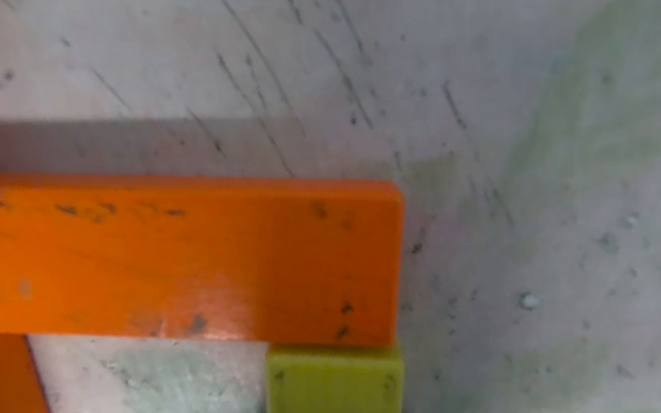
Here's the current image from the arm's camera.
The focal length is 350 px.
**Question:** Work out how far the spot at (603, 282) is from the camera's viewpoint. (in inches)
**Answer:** It's about 3.1in away.

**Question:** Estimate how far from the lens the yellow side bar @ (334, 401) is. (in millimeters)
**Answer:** Its depth is about 68mm.

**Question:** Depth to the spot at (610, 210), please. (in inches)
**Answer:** Close to 2.9in.

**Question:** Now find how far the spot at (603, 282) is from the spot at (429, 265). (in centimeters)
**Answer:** Just about 3.9cm.

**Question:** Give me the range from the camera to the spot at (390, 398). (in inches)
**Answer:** 2.7in or so.

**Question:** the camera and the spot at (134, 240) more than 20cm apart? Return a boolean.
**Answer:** False

